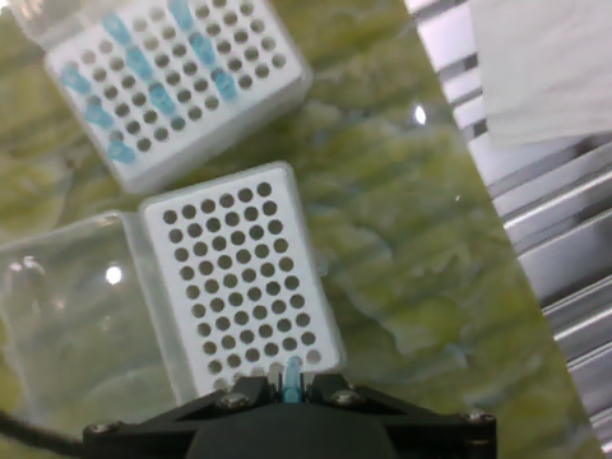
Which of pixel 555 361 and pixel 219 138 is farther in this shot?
pixel 555 361

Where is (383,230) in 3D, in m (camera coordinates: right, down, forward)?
(0.055, 0.000, 0.413)

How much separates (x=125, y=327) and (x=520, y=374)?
0.29m

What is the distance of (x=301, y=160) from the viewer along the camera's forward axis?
410mm

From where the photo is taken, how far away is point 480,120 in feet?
1.35

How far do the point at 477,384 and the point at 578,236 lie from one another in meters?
0.13

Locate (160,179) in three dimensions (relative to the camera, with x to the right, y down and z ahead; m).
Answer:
(-0.090, -0.031, 0.355)

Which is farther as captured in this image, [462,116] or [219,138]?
[462,116]

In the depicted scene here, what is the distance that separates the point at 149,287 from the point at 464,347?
23.1 centimetres

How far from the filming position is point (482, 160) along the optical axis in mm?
412

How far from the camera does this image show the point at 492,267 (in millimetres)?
415

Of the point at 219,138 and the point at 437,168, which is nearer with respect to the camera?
the point at 219,138

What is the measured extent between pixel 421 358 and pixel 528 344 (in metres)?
0.08

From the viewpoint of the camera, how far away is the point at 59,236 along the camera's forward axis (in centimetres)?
41.3

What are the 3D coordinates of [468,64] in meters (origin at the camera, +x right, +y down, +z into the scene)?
(0.115, -0.117, 0.408)

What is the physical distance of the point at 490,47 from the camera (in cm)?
40.8

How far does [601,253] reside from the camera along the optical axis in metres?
0.42

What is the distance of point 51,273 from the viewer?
0.41 metres

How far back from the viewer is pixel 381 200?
412 mm

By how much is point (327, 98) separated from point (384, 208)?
88 millimetres

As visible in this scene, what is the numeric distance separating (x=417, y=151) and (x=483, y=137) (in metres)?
0.05
